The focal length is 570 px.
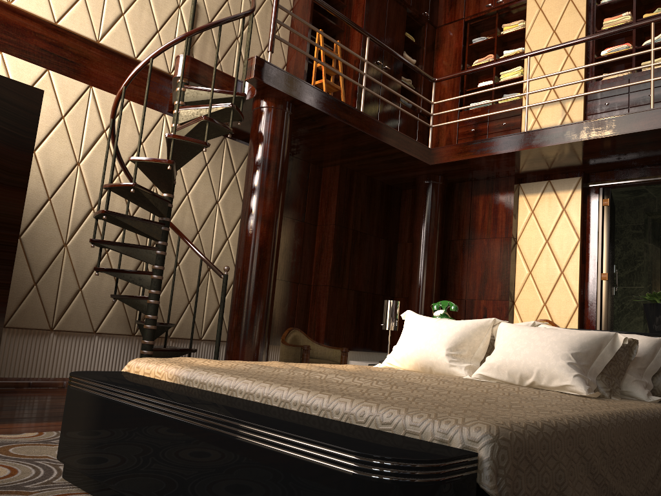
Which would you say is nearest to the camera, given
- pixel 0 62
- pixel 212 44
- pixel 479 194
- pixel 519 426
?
pixel 519 426

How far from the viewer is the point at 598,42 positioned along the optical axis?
555cm

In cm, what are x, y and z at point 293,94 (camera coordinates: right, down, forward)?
(-27, -112, 419)

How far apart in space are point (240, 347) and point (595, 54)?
4.31 m

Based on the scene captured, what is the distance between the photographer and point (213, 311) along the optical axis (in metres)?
4.86

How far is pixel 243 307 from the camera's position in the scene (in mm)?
4010

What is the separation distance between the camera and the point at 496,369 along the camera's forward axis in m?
2.31

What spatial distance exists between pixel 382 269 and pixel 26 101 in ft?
13.5

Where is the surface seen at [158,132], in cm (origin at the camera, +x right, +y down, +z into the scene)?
(-137, -92, 455)

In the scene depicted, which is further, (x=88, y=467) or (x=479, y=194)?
(x=479, y=194)

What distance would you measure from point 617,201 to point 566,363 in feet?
16.6

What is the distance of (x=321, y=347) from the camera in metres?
4.98

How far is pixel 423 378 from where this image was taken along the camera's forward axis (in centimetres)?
208

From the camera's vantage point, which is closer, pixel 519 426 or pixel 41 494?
pixel 519 426

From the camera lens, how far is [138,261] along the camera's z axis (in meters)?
4.38

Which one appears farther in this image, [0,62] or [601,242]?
[601,242]

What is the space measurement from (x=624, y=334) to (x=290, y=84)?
2.78 metres

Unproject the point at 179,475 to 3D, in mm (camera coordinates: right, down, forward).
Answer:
(-353, 531, 1335)

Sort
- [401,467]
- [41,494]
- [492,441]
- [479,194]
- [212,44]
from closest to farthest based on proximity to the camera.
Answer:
[401,467], [492,441], [41,494], [212,44], [479,194]

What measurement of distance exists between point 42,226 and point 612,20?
528 centimetres

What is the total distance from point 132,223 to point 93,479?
236 centimetres

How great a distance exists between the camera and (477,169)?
216 inches

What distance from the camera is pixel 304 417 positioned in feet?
4.39
